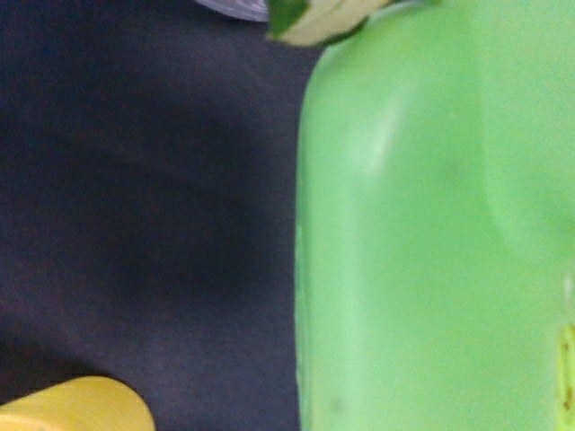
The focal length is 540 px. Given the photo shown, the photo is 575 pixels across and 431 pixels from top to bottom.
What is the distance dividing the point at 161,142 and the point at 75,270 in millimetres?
73

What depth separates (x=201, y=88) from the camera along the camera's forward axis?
259 mm

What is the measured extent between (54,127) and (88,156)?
2.1 cm

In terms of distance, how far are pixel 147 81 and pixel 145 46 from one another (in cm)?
1.6

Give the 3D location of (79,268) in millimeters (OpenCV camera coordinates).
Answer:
(-99, 25, 260)

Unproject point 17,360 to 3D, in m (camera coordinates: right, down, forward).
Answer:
(-0.128, 0.068, 0.261)

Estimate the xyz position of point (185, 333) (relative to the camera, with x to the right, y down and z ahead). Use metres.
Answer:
(-0.049, 0.056, 0.259)

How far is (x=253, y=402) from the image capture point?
259 millimetres

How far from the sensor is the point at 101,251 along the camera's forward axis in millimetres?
260

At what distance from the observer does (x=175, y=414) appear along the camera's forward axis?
0.851 ft

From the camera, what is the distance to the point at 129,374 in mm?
260

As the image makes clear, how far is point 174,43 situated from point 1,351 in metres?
0.167

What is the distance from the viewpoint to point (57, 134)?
260 millimetres

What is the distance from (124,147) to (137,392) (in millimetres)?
116

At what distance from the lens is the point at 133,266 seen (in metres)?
0.259

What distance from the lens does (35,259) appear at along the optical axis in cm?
26.0

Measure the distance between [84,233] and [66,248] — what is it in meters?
0.011

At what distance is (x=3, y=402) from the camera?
0.855 feet
